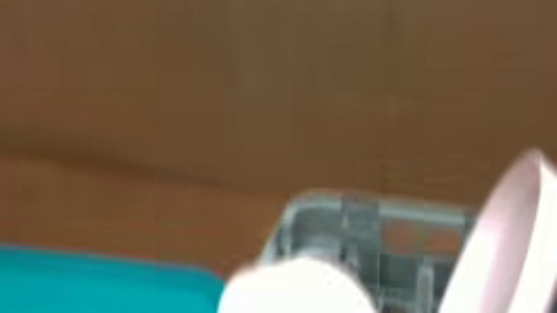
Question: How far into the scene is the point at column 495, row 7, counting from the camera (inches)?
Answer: 22.0

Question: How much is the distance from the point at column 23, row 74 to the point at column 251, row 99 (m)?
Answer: 0.288

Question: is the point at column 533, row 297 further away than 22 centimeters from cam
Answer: Yes.

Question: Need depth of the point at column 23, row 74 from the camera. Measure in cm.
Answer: 79.1

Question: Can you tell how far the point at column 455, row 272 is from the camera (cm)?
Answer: 49.6

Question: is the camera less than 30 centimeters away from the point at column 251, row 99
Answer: No.

